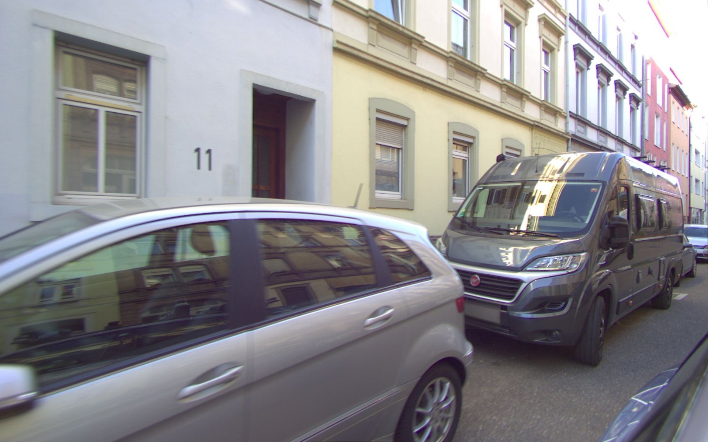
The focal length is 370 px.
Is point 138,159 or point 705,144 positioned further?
point 705,144

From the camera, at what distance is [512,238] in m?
4.15

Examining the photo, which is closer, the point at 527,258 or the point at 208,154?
the point at 527,258

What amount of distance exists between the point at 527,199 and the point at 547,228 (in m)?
1.76

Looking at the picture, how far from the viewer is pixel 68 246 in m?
1.23

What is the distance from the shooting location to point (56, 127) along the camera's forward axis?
427cm

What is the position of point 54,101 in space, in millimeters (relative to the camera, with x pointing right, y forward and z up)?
(-3267, 4051, 1233)

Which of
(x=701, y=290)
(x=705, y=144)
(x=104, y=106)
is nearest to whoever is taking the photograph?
(x=104, y=106)

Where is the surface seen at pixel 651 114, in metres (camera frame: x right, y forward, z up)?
(18.58, 22.49, 6.05)

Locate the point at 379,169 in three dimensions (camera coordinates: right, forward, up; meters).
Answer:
(0.63, 7.66, 0.95)

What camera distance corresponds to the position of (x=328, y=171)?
6624 mm

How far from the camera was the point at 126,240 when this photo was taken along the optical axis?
1.39 m

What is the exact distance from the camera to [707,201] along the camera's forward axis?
3759cm

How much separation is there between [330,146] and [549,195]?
453 cm

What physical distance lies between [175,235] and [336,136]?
5.51 m

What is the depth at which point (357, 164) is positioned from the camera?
7070 millimetres

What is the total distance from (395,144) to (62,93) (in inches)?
223

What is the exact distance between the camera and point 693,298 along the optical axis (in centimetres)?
722

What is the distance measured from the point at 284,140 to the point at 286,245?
4430mm

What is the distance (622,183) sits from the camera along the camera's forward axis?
4.28m

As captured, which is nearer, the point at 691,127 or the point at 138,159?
the point at 138,159

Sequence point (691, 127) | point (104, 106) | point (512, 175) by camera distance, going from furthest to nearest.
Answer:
point (691, 127)
point (512, 175)
point (104, 106)

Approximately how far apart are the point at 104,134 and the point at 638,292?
31.0ft
